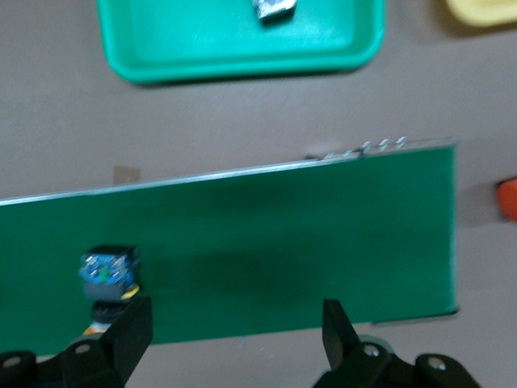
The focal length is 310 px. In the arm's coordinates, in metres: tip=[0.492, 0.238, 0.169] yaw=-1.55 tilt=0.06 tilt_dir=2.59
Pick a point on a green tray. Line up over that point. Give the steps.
Green tray: pixel (162, 48)
Going straight down, the gripper lands at: (250, 245)
Error right in the picture ≈ -0.085 m
Error up in the picture ≈ 0.178 m
Picture right, in the arm's axes = (cos(yaw), sin(yaw)) = (cos(-1.55), sin(-1.55)) = (0.021, -1.000)
Picture up, in the arm's axes = (-sin(yaw), cos(yaw)) = (1.000, 0.021)
Move = error right * picture right + error up * picture up = -0.085 * (0.021, -1.000) + 0.178 * (1.000, 0.021) = (0.176, 0.089) m
Target = tip + move = (0.492, 0.238) + (0.176, 0.089) = (0.668, 0.327) m
Length of the move = sqrt(0.176^2 + 0.089^2) = 0.197 m
Already lined up (within 0.02 m)? 0.197 >= 0.02, so no
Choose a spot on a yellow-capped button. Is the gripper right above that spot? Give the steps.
Yellow-capped button: pixel (106, 275)
Going straight down, the gripper lands at: (250, 245)
Error right in the picture ≈ -0.119 m
Error up in the picture ≈ -0.020 m
Picture right, in the arm's axes = (cos(yaw), sin(yaw)) = (cos(-1.55), sin(-1.55)) = (0.021, -1.000)
Picture up, in the arm's axes = (-sin(yaw), cos(yaw)) = (1.000, 0.021)
Move = error right * picture right + error up * picture up = -0.119 * (0.021, -1.000) + (-0.020) * (1.000, 0.021) = (-0.022, 0.119) m
Target = tip + move = (0.492, 0.238) + (-0.022, 0.119) = (0.470, 0.357) m
Length of the move = sqrt((-0.022)^2 + 0.119^2) = 0.121 m
Lined up (within 0.02 m)? 0.121 >= 0.02, so no
